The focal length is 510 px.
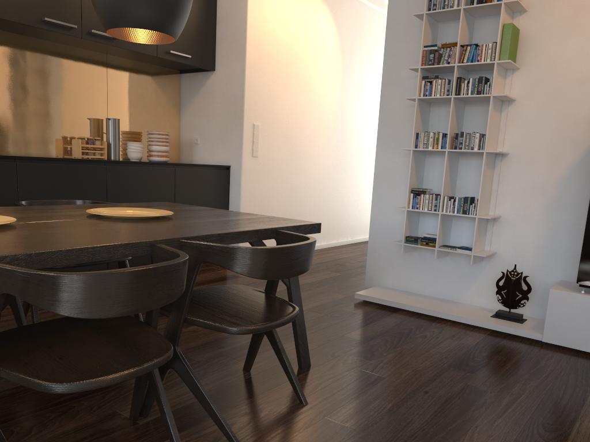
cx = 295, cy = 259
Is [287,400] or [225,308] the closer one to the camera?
[225,308]

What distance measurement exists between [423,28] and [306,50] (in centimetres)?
207

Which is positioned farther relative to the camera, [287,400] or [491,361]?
[491,361]

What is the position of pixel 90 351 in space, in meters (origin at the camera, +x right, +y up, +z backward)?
(-0.56, -0.25, -1.40)

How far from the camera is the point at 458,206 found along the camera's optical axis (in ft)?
10.7

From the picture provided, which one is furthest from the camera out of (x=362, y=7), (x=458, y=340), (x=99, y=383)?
(x=362, y=7)

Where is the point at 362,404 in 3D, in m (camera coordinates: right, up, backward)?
(0.27, -0.58, -2.04)

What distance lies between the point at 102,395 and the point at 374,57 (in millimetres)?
5342

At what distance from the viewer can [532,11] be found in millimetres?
3045

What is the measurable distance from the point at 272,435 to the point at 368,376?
693 mm

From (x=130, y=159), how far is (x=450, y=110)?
2.68 meters

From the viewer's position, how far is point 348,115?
231 inches

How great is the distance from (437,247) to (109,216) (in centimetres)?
212

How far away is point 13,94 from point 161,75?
4.57 feet

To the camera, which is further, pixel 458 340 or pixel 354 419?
pixel 458 340

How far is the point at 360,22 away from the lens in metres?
5.76

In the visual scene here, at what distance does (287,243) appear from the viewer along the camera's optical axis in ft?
6.58

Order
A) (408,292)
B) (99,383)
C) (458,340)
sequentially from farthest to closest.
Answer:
(408,292)
(458,340)
(99,383)

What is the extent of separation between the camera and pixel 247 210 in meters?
4.74

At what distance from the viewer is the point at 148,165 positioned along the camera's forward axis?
3992 millimetres

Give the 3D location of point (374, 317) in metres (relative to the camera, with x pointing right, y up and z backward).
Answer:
(0.50, -0.37, -3.24)

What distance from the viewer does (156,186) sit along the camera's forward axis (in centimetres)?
406

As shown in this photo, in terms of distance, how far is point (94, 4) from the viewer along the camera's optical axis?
1973 millimetres
